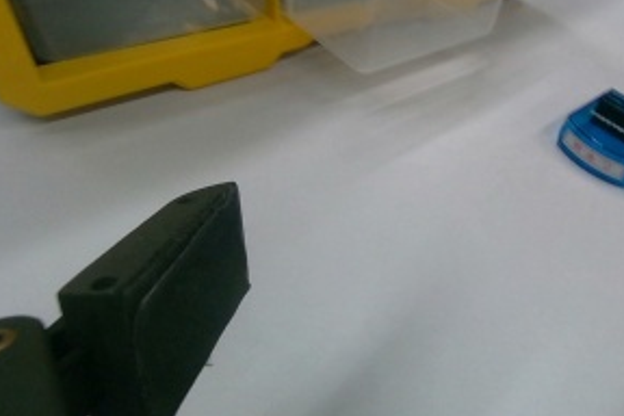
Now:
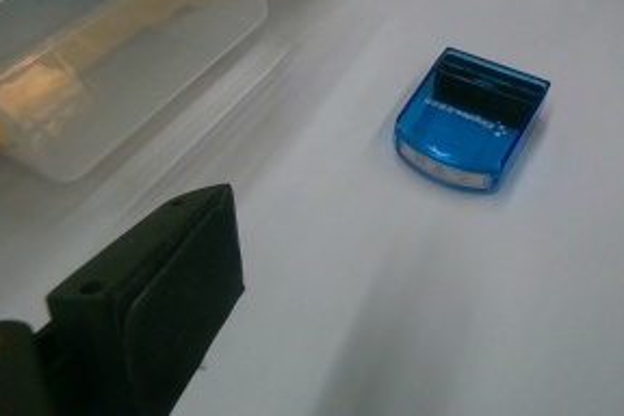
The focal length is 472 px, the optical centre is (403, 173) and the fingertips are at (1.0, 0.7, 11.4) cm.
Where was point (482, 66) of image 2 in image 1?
out of view
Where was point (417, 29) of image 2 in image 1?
[583, 80]
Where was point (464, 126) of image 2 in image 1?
[617, 134]
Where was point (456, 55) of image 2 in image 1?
[617, 95]
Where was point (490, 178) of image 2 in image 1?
out of view
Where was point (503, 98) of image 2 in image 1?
out of view
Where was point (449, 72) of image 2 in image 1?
[611, 102]
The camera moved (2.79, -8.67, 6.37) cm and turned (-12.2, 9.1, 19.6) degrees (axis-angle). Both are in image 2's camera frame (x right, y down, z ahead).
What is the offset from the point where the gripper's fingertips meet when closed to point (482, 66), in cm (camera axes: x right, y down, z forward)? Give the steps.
In image 1: out of view, so can't triangulate
Depth ≈ 20.8 cm
Right of the camera = (x - centre x) × depth / focal length = (482 - 403) × 20.8 / 472 = 3.5 cm
Down from the camera = (y - centre y) × depth / focal length = (66 - 173) × 20.8 / 472 = -4.7 cm
From the fingertips = (right, down, depth) - fingertips = (3.5, -4.7, 20.8) - (1.0, 0.7, 11.4) = (2.5, -5.4, 9.4) cm
Would the fingertips close on that exact spot? no
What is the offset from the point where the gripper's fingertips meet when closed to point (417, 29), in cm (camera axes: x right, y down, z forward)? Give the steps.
In image 1: (583, 80)
Lens distortion: small
With the camera's turn undone = (583, 80) rotated by (12.2, -9.1, -19.6) degrees = (453, -69)
Parallax in y = -69 - 29 = -98 px
Pixels from centre = -69 - 173 = -242 px
Depth = (focal length × move down - pixels from centre × move ahead) / parallax = (472 × (-8.67) - (-242) × 6.37) / (-98) = (-4092.24 - (-1541.54)) / (-98) = -2550.7 / (-98) = 26.0 cm
Right of the camera = (x - centre x) × depth / focal length = (417 - 403) × 26.0 / 472 = 0.8 cm
Down from the camera = (y - centre y) × depth / focal length = (29 - 173) × 26.0 / 472 = -7.9 cm
From the fingertips = (right, down, depth) - fingertips = (0.8, -7.9, 26.0) - (1.0, 0.7, 11.4) = (-0.2, -8.6, 14.6) cm
Would the fingertips close on that exact spot? no
